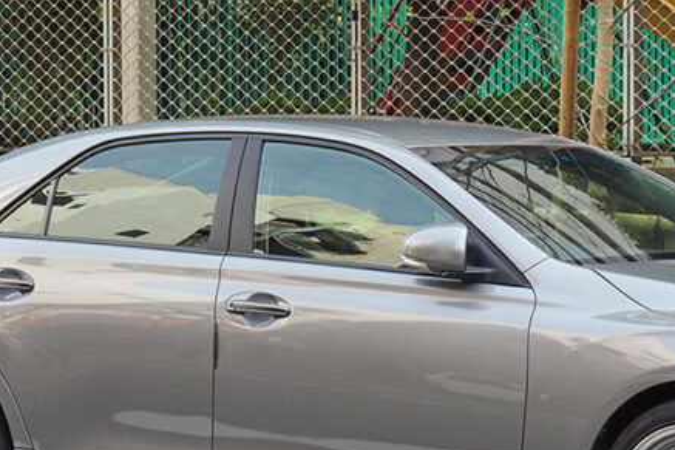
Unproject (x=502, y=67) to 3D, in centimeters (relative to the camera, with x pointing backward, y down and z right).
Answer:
(-1359, -97, 102)

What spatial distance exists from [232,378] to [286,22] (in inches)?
279

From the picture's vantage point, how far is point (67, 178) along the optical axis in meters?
7.98

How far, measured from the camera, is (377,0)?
13.8 metres

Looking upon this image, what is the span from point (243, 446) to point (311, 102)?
693 cm

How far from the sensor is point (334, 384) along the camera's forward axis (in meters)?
7.08

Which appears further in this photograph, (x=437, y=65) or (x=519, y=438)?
(x=437, y=65)

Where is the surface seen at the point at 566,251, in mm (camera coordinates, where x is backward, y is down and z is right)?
(-7006, 83, 727)

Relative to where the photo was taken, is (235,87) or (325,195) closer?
(325,195)

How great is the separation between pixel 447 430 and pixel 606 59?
174 inches

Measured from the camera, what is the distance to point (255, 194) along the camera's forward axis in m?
7.52

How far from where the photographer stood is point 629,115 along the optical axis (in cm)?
1289

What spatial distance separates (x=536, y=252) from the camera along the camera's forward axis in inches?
273

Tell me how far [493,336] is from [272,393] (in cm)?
82

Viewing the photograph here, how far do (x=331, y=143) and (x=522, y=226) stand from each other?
2.62 feet

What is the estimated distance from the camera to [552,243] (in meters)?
7.03

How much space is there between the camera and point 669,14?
1278cm

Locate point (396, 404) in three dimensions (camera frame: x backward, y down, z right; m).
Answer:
(-6.97, 0.57, 0.19)

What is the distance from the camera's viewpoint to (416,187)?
7.24 meters

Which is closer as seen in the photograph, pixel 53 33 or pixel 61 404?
pixel 61 404

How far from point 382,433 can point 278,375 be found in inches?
16.4
